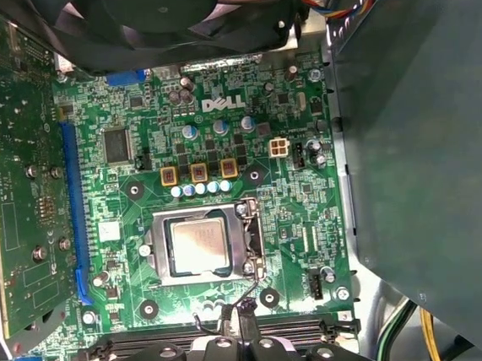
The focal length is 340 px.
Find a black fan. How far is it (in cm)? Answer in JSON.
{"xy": [167, 7], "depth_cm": 11.0}
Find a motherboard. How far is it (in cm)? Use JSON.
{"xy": [225, 133], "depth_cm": 20.5}
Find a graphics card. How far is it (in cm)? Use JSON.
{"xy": [15, 184], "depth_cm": 15.4}
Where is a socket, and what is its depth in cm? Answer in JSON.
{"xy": [201, 244], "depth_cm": 20.0}
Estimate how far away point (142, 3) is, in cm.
10.6
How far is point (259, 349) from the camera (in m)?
0.10
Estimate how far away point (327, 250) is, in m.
0.20
